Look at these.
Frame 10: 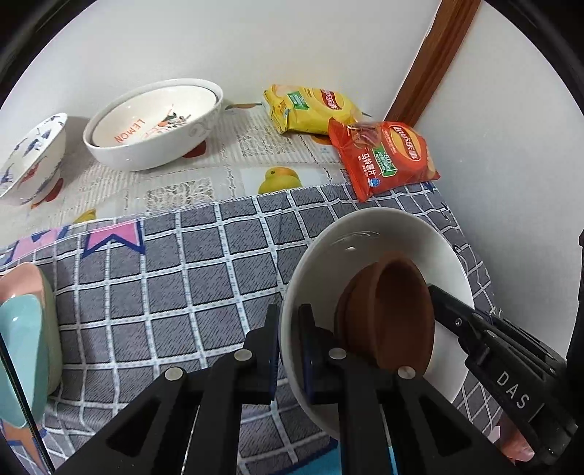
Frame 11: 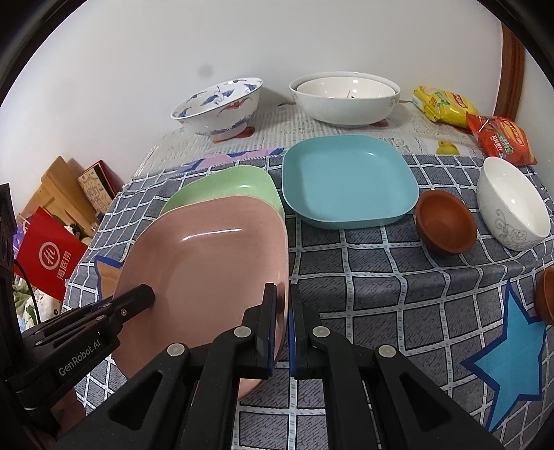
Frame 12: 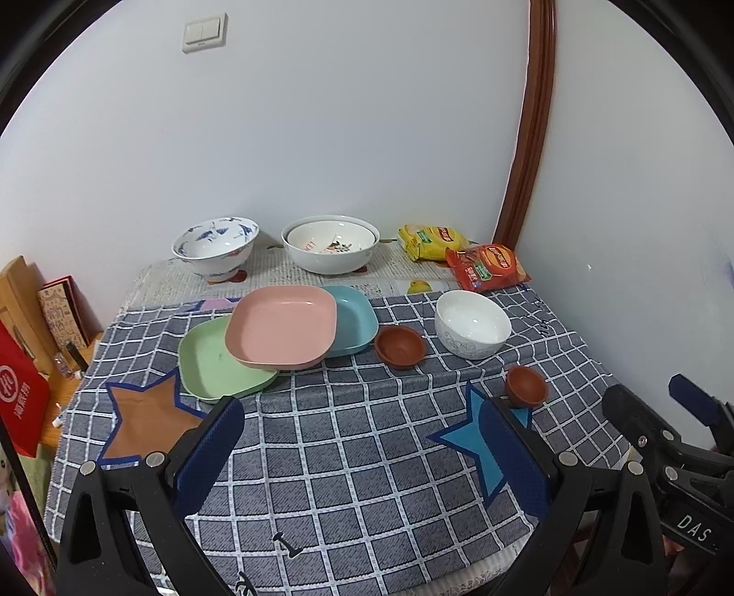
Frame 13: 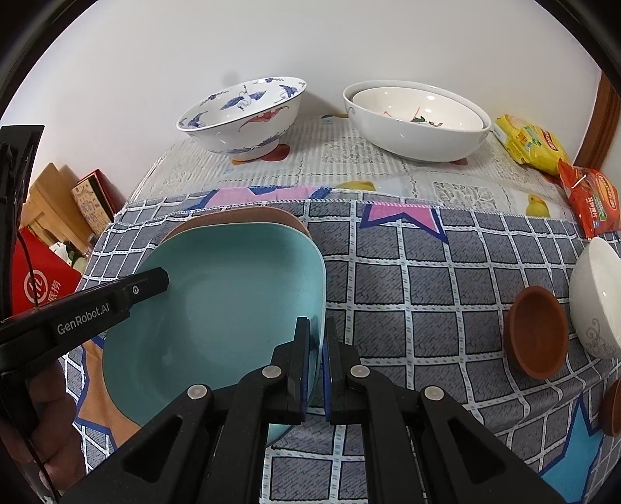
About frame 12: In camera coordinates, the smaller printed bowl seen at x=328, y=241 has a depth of sixty-two centimetres.
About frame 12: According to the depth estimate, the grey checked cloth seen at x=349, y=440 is thirty centimetres from the camera.
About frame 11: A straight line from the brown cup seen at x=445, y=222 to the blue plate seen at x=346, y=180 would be twelve centimetres long.
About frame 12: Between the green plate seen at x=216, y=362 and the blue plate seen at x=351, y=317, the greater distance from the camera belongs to the blue plate.
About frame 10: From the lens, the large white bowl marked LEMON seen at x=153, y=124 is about twenty-six centimetres away.
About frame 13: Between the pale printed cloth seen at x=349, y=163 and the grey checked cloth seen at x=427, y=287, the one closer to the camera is the grey checked cloth.
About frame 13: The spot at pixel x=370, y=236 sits twenty centimetres from the camera.
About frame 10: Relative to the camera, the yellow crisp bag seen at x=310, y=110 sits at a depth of twenty-eight centimetres.
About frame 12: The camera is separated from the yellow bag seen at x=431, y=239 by sixty-one centimetres.
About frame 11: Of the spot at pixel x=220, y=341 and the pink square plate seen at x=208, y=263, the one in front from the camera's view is the spot at pixel x=220, y=341.
